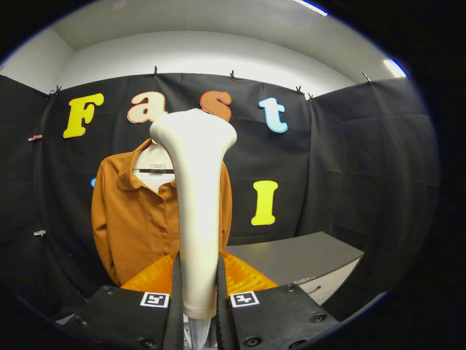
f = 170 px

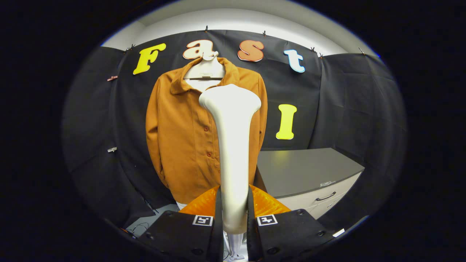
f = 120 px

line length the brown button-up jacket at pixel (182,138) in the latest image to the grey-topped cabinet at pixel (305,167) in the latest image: 0.468 m
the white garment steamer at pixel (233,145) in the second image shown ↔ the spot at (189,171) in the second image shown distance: 0.348 m
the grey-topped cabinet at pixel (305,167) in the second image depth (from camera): 0.387 m
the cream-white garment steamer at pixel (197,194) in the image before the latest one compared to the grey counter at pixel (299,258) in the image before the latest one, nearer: the cream-white garment steamer
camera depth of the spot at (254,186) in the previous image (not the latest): 0.987 m
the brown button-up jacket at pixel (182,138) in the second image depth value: 0.371 m
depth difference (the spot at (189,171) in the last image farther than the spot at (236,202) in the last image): 0.284 m
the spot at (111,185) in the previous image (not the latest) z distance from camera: 0.385 m
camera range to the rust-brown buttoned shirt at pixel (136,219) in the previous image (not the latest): 0.401 m
